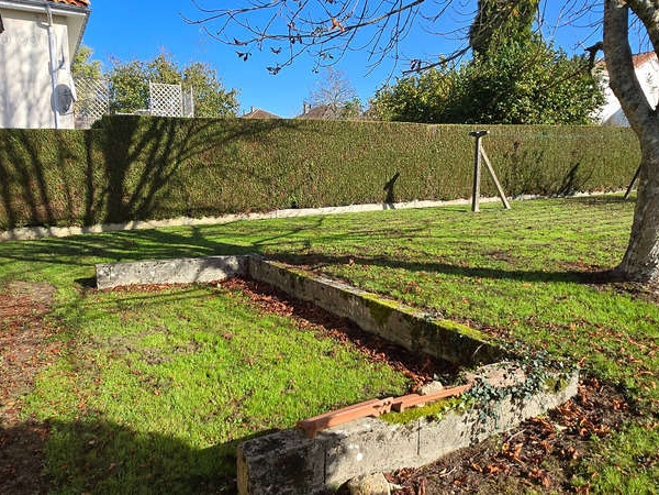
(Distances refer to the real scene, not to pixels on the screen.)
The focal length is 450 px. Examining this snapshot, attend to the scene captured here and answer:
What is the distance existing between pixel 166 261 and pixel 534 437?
5141mm

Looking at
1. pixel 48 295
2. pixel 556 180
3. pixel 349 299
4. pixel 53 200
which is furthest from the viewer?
pixel 556 180

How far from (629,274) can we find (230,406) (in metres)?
4.29

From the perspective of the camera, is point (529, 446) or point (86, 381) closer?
point (529, 446)

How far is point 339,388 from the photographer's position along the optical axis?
10.9 feet

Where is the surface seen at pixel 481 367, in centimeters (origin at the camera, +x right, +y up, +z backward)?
(96, -77, -292)

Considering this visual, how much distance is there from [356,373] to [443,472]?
4.36 feet

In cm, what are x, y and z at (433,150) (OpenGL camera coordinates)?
(347, 329, -1538)

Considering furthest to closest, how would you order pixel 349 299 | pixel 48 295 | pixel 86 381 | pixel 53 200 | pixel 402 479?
pixel 53 200 > pixel 48 295 > pixel 349 299 > pixel 86 381 > pixel 402 479

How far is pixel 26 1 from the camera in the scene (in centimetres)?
1155

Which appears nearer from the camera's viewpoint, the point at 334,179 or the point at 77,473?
the point at 77,473

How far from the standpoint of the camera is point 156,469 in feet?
7.85

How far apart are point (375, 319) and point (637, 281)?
2.78 m

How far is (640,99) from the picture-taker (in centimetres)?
471

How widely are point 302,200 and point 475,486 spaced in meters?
11.6

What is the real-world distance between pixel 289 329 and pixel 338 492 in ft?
8.20

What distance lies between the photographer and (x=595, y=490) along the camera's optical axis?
2123mm

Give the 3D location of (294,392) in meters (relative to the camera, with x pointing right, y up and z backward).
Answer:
(-0.26, -1.05, -3.25)

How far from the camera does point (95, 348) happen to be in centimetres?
401

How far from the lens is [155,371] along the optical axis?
3.55 m

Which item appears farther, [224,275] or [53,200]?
[53,200]

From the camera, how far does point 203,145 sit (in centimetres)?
1179

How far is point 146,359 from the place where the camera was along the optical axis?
12.4ft
